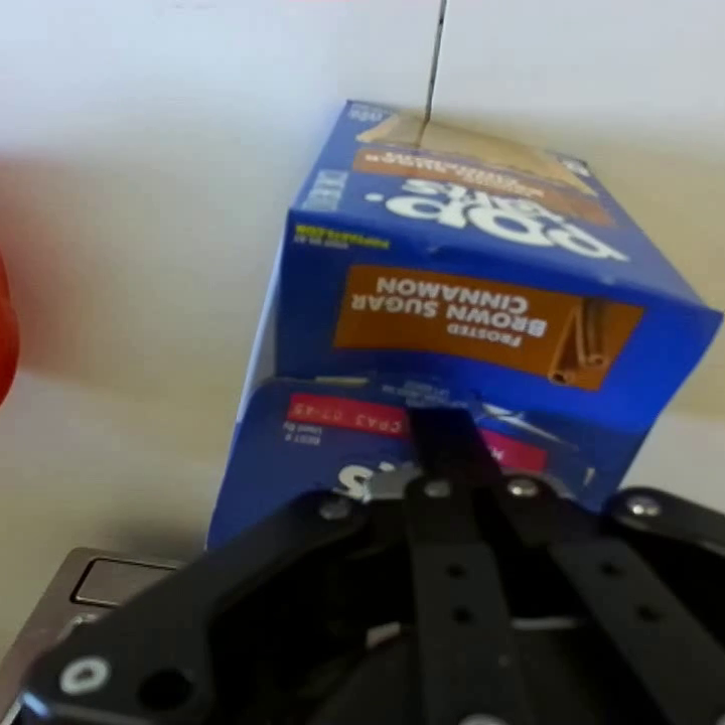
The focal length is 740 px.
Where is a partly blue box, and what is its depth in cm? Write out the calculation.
Location: (472, 278)
Opposite edges: (266, 306), (663, 406)
Size in pixels = sqrt((663 - 266)^2 + (406 - 306)^2) = 409 px
True size ≈ 8.6 cm
Distance from the camera = focal length * true size / size in pixels = 740 * 8.6 / 409 = 15.6 cm
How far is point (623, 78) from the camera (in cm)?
25.2
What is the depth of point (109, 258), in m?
0.311
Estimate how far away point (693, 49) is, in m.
0.244
